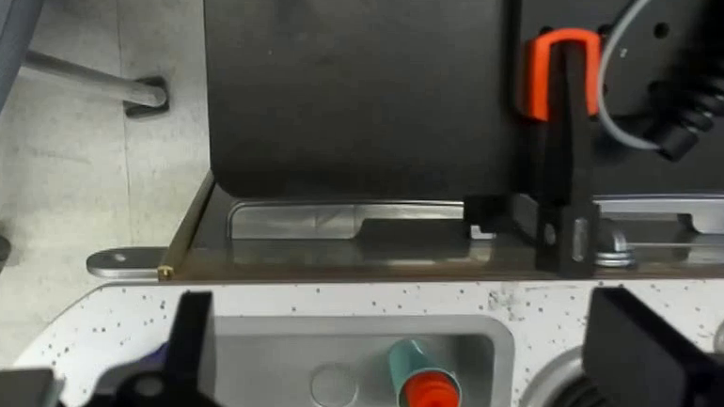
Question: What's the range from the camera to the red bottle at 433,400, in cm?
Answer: About 47.8 centimetres

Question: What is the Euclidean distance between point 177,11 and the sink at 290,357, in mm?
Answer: About 641 millimetres

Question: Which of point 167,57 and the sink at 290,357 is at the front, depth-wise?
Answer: The sink at 290,357

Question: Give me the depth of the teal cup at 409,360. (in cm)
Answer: About 55.1 centimetres

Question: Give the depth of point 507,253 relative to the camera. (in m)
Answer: About 0.554 metres

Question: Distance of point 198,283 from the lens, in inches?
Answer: About 19.4 inches

